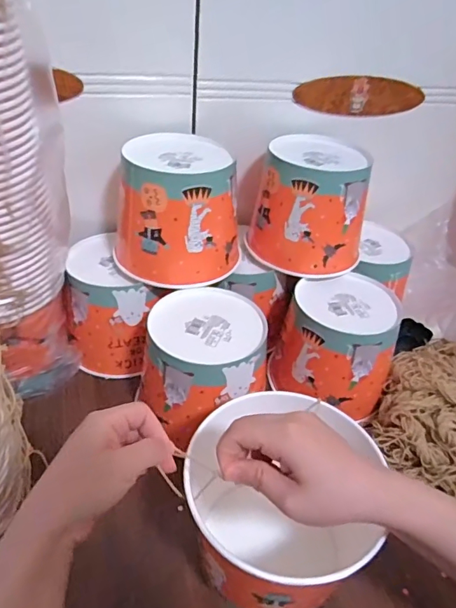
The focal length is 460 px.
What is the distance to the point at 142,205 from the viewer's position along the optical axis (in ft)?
1.66

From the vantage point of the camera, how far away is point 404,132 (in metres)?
0.78

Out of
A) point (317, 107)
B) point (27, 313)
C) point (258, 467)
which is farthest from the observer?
point (317, 107)

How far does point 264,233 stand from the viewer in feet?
1.94

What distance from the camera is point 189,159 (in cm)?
53.6

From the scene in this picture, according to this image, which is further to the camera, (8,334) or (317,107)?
(317,107)

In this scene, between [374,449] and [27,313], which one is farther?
[27,313]

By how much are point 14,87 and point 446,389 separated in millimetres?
543

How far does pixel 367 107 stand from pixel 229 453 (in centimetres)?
52.8

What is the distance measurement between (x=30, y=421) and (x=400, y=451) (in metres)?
0.43

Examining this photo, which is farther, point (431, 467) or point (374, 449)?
point (431, 467)

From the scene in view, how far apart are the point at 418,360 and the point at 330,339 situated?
15.1 centimetres

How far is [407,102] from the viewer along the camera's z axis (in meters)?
0.63

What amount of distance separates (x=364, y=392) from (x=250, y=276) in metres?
0.20

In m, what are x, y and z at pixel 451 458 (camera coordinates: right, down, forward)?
(0.244, 0.168, 0.494)

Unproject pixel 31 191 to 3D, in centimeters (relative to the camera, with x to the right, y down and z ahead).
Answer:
(-18.5, -10.6, 43.5)

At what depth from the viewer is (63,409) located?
56.6 centimetres

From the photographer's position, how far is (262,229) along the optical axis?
1.948ft

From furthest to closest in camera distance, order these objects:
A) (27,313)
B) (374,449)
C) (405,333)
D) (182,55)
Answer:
(405,333) > (182,55) > (27,313) > (374,449)

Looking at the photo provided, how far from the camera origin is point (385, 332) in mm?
525

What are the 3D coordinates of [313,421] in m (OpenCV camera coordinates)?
(0.058, 0.080, 0.311)

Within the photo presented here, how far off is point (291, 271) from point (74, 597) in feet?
1.36

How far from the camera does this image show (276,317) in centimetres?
64.7
